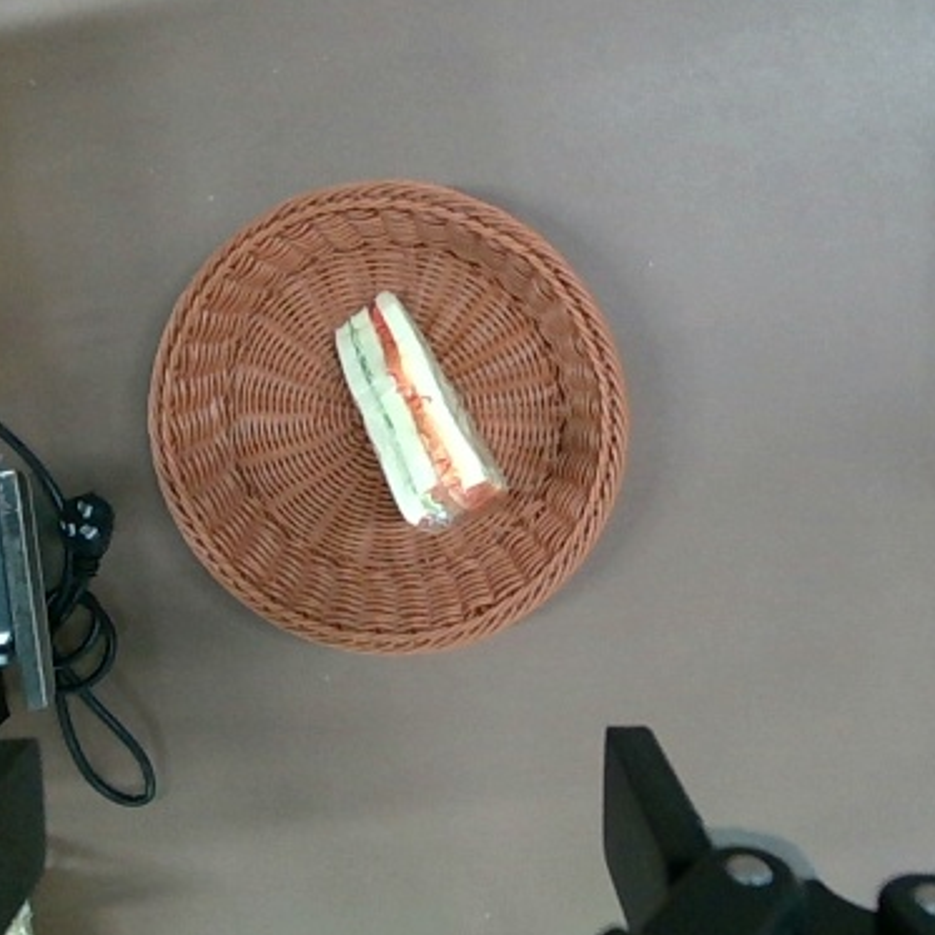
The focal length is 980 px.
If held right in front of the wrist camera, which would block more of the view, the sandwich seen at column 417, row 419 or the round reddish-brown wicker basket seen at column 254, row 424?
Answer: the round reddish-brown wicker basket
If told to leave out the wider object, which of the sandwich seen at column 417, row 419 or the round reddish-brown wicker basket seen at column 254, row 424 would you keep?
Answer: the sandwich
